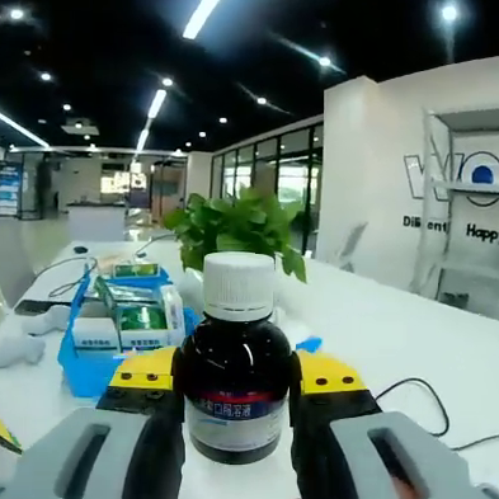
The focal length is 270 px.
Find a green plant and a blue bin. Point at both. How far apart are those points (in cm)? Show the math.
Green plant: pixel (253, 222), depth ≈ 61.4 cm
Blue bin: pixel (89, 372), depth ≈ 27.2 cm
Gap across the image ≈ 30.1 cm
Depth gap = 61.4 − 27.2 = 34.2 cm
Distance = √(gap across the image² + depth gap²) = √(30.1² + 34.2²) = 45.6 cm
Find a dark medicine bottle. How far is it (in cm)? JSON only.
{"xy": [236, 356], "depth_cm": 8.9}
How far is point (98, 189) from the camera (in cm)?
567.3
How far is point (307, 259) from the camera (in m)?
1.31
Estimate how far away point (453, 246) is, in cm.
184.0
